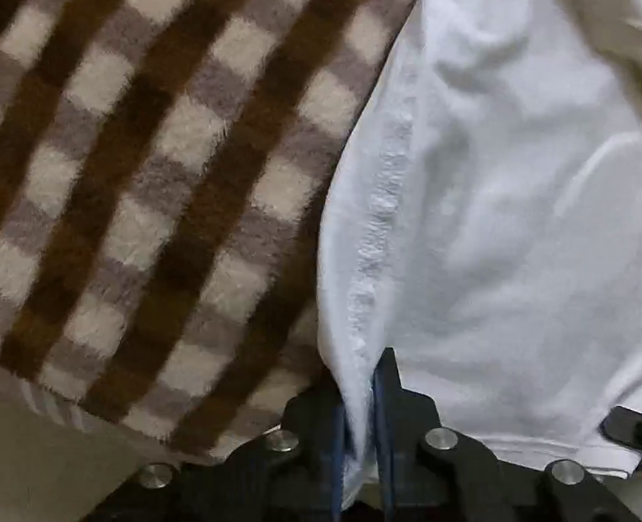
deeper of pixel 570,478 and the white garment at pixel 519,173 ... white garment at pixel 519,173
pixel 469,390 camera depth (centimeters) ... 16.5
est. distance pixel 327,298 to the white garment at pixel 519,173 (centimeters) ... 11.0
pixel 33,177 depth (from camera) (centimeters) ... 9.8
nearer of pixel 327,298 and pixel 328,443 ... pixel 328,443
pixel 374,311 camera depth (centimeters) ... 11.3
pixel 65,227 z-depth (centimeters) ... 10.3
